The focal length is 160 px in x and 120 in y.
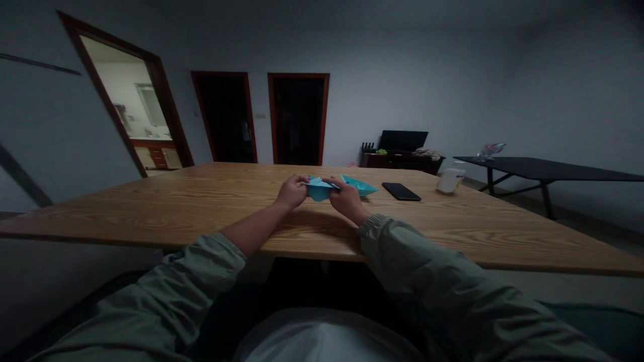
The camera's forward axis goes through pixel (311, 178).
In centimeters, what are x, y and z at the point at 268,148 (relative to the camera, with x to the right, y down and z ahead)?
(-69.5, -64.3, 255.3)

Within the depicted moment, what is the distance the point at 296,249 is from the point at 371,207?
0.897 ft

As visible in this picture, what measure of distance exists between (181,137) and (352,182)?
8.532 ft

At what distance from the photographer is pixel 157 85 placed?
1705 millimetres

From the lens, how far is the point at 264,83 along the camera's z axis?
7.093ft

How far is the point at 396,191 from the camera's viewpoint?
1.903 feet

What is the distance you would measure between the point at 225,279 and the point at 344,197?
0.878 feet

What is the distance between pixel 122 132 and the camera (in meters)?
1.439

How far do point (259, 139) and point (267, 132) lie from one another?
228 millimetres

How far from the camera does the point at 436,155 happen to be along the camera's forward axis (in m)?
2.355

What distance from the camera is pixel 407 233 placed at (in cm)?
28.1

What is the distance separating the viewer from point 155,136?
2.811 meters

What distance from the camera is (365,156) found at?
8.221ft

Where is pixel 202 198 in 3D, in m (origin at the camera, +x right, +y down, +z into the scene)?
(-0.333, 0.081, 0.480)

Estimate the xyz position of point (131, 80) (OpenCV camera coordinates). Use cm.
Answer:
(-228.1, -165.1, 198.2)

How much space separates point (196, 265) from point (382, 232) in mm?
292

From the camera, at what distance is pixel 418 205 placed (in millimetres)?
492
